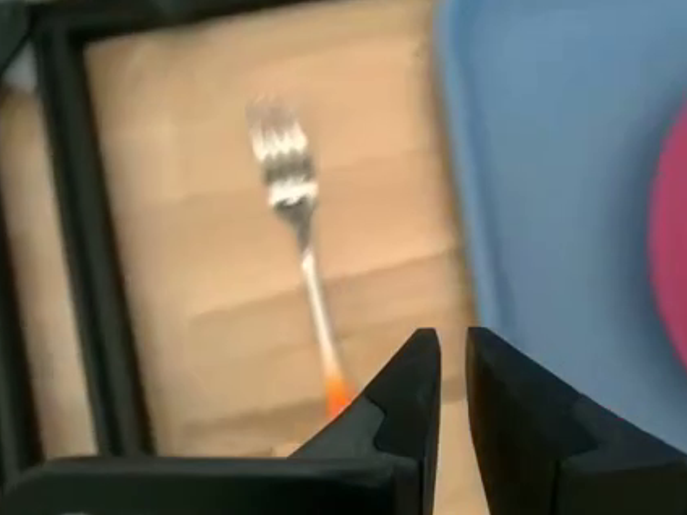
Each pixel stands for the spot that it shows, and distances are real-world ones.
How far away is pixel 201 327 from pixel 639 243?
0.23 m

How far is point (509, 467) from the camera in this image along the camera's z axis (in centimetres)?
7.1

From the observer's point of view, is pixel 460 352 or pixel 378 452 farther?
pixel 460 352

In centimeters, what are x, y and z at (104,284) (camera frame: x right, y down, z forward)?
(-11.6, 1.3, 26.7)

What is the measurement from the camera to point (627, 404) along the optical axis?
10.28 inches

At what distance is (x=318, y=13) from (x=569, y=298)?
204 millimetres

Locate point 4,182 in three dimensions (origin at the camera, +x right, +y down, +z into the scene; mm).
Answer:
(-174, -39, 288)

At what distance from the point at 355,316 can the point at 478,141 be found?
0.11m

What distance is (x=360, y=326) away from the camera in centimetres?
26.7

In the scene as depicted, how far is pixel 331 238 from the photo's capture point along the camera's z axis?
0.27m

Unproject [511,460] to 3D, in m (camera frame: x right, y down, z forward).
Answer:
(0.023, 0.028, 0.070)

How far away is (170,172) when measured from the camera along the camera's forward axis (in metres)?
0.28

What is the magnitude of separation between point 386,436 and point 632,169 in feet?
0.91

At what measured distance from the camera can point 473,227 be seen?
0.828ft

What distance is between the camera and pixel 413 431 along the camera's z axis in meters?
0.06

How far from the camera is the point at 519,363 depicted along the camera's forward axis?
0.08 metres

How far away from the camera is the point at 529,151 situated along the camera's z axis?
0.28 m

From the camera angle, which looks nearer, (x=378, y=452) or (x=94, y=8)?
(x=378, y=452)

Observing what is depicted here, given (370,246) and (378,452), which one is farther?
(370,246)

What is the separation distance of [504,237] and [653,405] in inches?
4.71

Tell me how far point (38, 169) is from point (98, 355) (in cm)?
10.3
